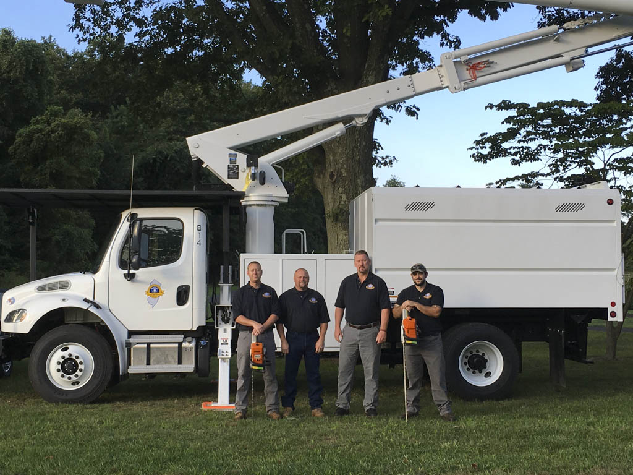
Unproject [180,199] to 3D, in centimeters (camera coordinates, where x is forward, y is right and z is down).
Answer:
(1005, -177, -50)

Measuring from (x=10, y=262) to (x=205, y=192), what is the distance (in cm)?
2756

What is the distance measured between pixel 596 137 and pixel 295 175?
23.3ft

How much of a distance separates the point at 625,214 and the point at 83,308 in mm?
10097

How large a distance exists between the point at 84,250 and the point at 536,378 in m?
28.7

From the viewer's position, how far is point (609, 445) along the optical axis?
6988 mm

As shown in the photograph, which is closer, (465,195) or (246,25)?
(465,195)

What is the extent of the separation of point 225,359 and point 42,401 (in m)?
2.45

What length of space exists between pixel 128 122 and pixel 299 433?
14.2 metres

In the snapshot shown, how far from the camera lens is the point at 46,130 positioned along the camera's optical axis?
32.9 meters

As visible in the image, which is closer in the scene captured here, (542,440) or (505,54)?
(542,440)

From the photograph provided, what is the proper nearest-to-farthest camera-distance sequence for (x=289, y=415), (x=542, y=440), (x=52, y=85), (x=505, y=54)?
(x=542, y=440) < (x=289, y=415) < (x=505, y=54) < (x=52, y=85)

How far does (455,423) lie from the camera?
8.18 metres

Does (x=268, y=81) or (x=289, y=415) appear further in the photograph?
(x=268, y=81)

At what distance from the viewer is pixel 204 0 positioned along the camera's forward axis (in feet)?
54.0

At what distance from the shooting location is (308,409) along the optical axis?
9.16 metres

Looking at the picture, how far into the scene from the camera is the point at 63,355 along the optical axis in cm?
946

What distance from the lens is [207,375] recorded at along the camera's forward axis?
32.4 ft

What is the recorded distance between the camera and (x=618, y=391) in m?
10.8

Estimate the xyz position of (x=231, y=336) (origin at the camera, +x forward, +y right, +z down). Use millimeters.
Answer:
(9656, -1064, 1235)

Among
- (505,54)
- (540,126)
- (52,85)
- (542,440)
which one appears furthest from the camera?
(52,85)

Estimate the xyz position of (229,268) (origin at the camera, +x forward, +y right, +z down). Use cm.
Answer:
(970, -110, 39)

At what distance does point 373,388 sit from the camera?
868 cm
